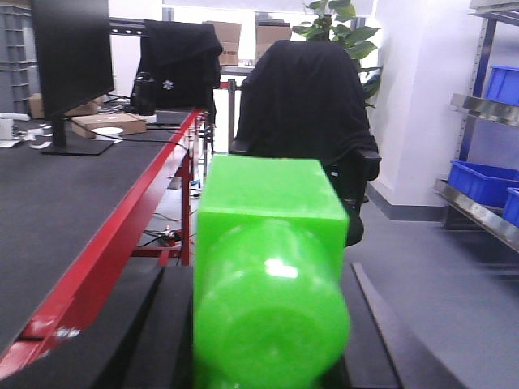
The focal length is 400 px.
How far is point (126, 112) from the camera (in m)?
1.789
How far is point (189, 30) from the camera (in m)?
1.992
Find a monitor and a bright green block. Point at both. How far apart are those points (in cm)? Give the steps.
Monitor: pixel (70, 27), depth ≈ 113.1 cm
Bright green block: pixel (272, 320), depth ≈ 7.3 cm
Offset across the image ≈ 67.9 cm
Depth offset = 113.1 − 7.3 = 105.8 cm
Straight-line distance = √(offset across the image² + depth offset²) = √(67.9² + 105.8²) = 125.7 cm
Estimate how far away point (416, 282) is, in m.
2.039
